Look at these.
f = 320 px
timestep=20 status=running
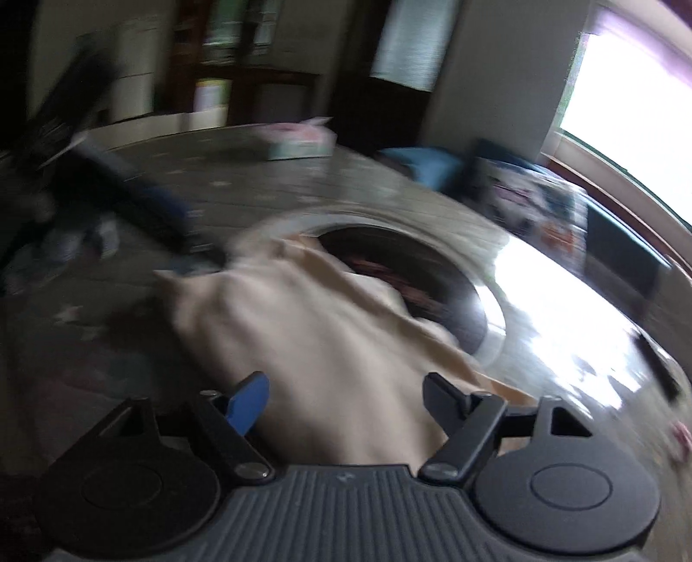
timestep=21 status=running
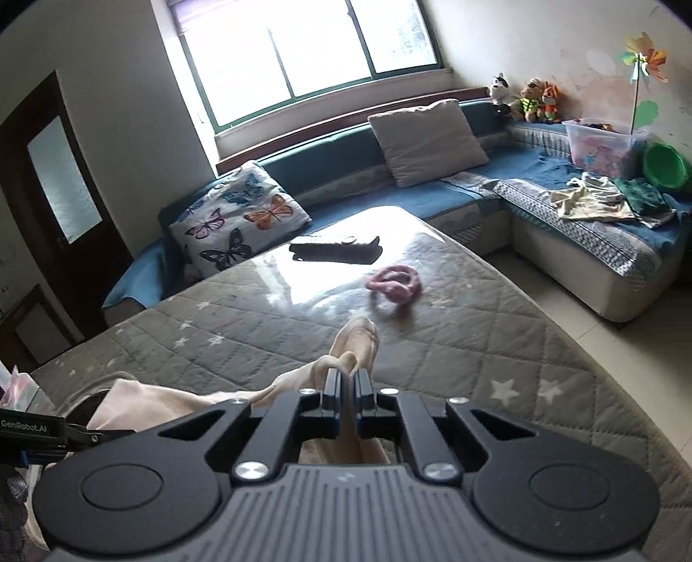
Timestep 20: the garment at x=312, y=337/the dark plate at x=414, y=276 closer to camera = the garment
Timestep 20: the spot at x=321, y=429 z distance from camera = 168mm
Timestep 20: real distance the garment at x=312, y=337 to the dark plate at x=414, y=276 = 176mm
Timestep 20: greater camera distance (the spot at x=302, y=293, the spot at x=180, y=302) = the spot at x=302, y=293
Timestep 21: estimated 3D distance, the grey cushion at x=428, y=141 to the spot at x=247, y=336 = 1674mm
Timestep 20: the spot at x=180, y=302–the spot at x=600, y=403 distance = 431mm
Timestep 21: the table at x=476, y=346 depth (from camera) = 265mm
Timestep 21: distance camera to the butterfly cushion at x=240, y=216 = 1477mm
